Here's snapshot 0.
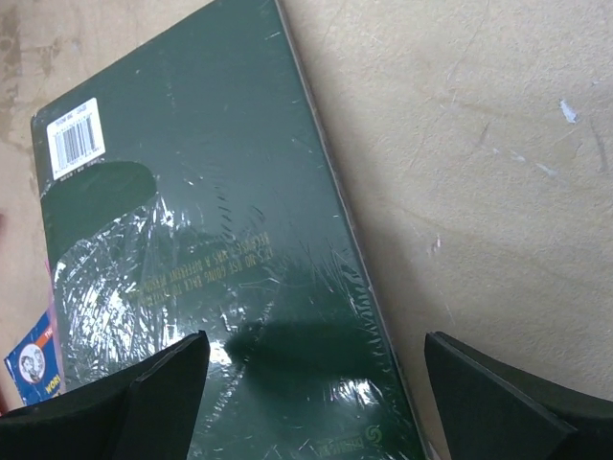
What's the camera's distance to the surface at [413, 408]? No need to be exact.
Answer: Around 14 centimeters
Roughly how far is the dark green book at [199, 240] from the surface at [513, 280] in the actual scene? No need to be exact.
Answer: Around 12 centimeters
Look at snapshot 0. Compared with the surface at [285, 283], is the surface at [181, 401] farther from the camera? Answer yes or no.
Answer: No
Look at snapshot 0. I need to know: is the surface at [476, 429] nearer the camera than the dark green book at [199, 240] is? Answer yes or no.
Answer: Yes
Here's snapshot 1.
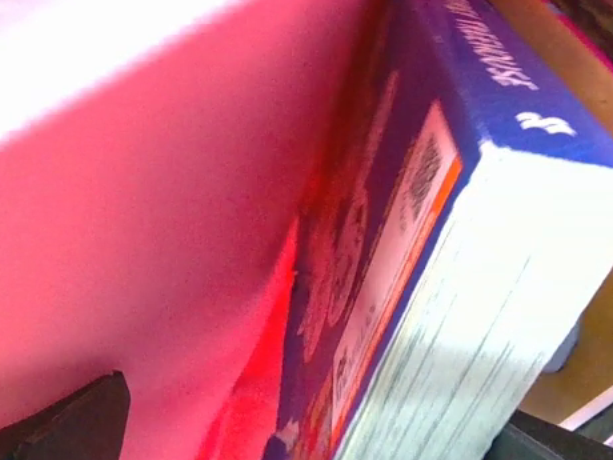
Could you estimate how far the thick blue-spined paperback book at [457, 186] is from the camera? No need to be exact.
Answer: Around 8 centimeters
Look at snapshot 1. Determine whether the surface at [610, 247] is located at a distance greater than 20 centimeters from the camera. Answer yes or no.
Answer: No
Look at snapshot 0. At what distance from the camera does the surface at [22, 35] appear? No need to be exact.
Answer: Around 32 centimeters
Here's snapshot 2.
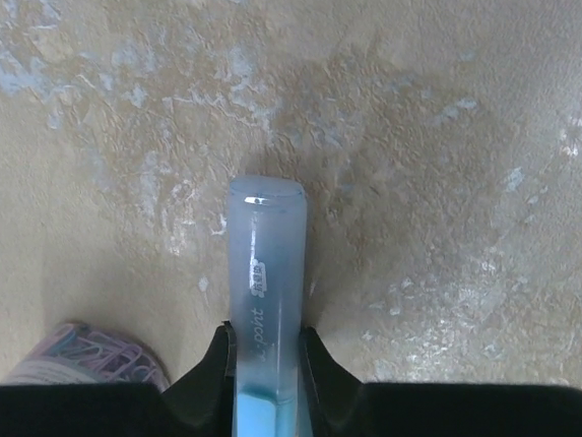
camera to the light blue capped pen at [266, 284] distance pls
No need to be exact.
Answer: Around 12 centimeters
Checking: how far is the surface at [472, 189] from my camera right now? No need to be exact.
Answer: Around 12 centimeters
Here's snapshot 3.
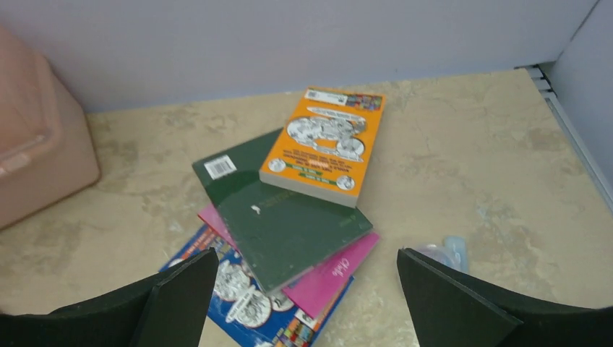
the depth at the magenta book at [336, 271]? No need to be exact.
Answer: Around 36 centimeters
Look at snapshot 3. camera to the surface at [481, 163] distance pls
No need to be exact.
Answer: Around 44 centimeters
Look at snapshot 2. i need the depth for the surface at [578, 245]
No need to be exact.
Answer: Around 12 centimeters
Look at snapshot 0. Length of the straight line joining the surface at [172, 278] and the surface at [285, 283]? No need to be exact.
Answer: Around 5 centimeters
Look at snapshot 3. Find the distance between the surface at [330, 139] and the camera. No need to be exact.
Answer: Around 44 centimeters
